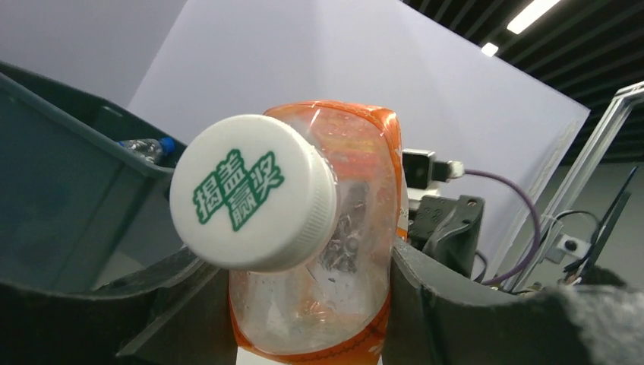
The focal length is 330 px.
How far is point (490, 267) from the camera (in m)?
0.826
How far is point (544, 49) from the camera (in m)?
2.210
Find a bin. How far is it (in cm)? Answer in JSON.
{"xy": [79, 185], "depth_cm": 38.4}
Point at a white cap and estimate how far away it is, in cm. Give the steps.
Pixel: (254, 205)
Opposite edges: (254, 115), (254, 271)
Apparent size = 271 - 115 = 156 px
Physical size ≈ 3.6 cm
Depth = focal length · physical size / apparent size = 330 · 3.6 / 156 = 7.6 cm
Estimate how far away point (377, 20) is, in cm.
82.2
